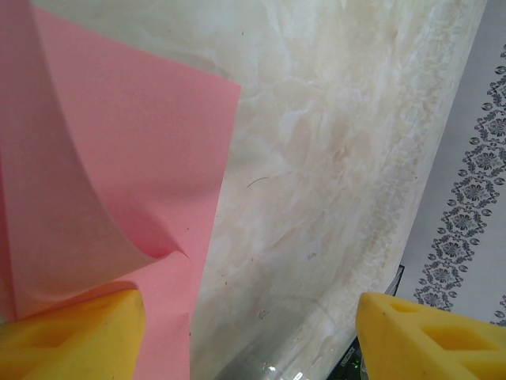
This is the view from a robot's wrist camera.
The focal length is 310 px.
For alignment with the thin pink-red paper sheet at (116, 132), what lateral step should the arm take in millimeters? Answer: Close to 32 mm left.
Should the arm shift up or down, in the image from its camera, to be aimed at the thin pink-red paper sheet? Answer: Go up.
